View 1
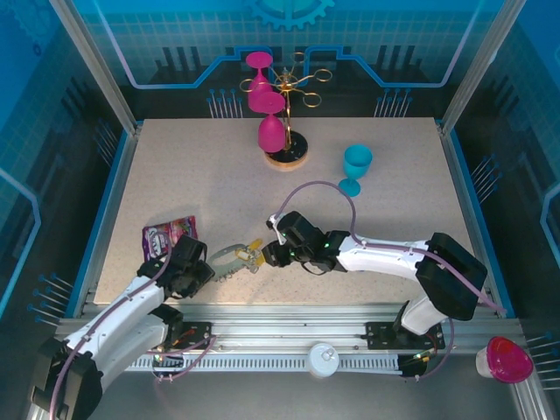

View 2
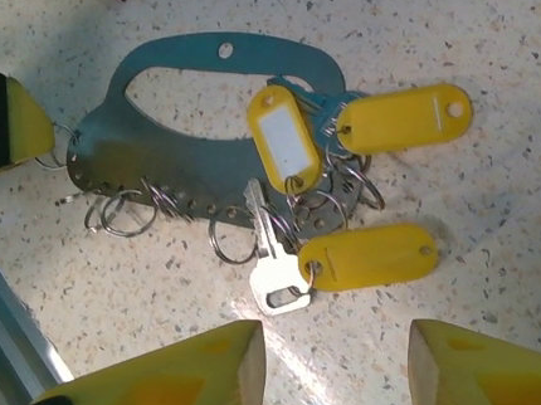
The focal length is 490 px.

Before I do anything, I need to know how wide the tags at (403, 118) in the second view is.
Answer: ~2.1 cm
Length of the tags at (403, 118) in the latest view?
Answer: ~4.9 cm
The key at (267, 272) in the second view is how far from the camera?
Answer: ~18.8 cm
